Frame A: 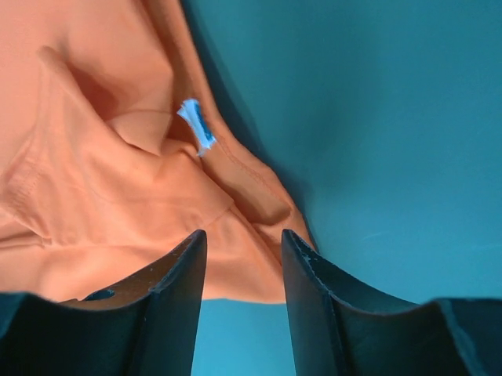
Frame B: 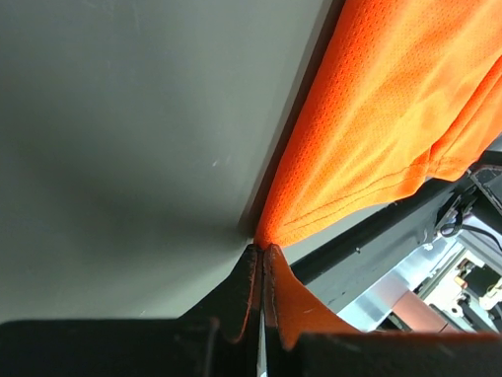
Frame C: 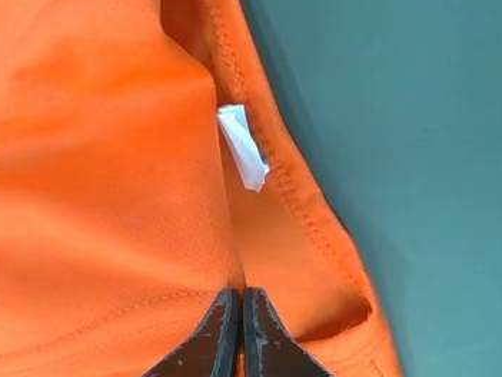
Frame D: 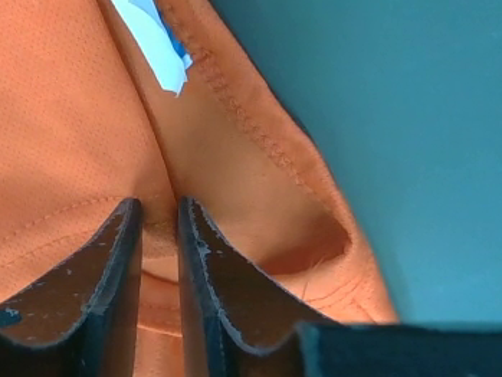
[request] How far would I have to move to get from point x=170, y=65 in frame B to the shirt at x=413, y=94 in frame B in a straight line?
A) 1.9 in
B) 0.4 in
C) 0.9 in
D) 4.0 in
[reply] D
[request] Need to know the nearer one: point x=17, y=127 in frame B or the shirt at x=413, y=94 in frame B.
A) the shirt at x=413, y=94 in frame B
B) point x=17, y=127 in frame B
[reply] B
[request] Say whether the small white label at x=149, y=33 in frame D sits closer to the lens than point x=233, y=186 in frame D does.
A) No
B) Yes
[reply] B
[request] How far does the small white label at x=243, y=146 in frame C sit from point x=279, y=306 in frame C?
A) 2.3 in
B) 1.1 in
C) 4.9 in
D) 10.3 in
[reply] A
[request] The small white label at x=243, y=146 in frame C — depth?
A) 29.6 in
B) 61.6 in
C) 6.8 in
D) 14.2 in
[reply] C
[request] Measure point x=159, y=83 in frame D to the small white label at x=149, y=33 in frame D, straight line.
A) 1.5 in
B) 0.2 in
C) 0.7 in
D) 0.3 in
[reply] C
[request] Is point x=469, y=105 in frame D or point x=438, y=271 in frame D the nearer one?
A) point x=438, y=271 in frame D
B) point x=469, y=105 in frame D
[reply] B
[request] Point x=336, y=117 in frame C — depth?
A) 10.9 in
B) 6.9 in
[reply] B
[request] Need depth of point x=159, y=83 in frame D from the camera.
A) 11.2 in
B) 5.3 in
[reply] B
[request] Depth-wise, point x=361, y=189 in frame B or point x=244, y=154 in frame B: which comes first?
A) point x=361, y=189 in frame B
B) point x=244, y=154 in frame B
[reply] B
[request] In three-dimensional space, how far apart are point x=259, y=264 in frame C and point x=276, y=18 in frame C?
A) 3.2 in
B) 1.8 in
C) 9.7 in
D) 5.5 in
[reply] A
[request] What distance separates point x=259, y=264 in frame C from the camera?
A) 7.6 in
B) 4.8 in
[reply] A
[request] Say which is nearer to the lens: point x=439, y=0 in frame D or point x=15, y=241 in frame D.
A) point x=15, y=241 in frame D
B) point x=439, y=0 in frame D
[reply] B
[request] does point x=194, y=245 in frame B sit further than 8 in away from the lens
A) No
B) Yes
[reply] A
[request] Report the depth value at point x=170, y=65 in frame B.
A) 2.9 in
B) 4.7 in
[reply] A
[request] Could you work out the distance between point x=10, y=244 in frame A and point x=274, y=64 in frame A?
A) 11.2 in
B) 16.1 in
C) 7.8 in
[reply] A
